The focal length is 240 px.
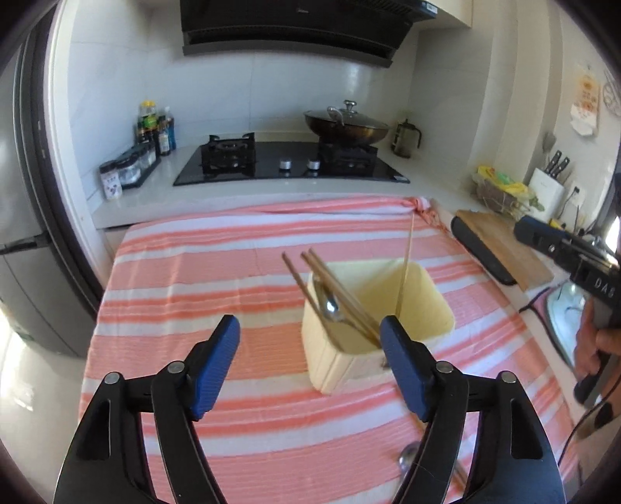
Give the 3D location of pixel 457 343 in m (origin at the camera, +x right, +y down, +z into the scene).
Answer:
(0.264, 0.154, 0.346)

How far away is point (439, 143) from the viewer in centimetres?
84.6

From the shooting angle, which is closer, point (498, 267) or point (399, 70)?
point (498, 267)

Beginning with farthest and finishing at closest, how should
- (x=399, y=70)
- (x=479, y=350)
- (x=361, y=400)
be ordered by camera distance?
1. (x=399, y=70)
2. (x=479, y=350)
3. (x=361, y=400)

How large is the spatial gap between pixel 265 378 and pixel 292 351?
0.058 meters

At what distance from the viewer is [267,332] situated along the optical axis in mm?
342

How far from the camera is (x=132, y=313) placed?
326mm

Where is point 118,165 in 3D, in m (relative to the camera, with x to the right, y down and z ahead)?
(-0.541, -0.260, 0.488)

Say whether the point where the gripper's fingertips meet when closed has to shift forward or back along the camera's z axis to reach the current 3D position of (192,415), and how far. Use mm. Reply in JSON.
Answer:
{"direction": "back", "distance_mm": 73}

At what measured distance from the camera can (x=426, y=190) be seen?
724 millimetres

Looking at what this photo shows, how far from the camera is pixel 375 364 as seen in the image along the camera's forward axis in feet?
0.731

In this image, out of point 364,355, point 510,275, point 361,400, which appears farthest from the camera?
point 510,275

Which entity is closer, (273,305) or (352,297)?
(352,297)

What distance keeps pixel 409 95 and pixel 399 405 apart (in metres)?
1.295

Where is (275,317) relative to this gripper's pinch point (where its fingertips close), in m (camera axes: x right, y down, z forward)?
(-0.052, 0.061, 0.234)

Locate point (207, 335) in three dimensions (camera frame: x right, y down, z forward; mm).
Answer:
(-150, 117, 321)

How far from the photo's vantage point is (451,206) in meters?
0.654

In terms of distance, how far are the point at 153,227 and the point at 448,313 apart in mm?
607

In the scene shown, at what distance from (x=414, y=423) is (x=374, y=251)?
359 mm

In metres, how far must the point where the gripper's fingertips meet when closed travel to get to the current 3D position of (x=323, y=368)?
0.140

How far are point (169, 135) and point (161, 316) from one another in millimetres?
835

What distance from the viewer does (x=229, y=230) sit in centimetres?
52.0

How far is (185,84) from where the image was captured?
0.725 metres

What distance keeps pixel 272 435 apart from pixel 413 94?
136.8 centimetres

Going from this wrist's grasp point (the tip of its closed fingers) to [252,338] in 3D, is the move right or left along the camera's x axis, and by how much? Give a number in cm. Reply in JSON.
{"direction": "left", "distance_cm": 8.2}

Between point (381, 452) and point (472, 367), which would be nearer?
point (381, 452)

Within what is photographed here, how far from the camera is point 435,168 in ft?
2.966
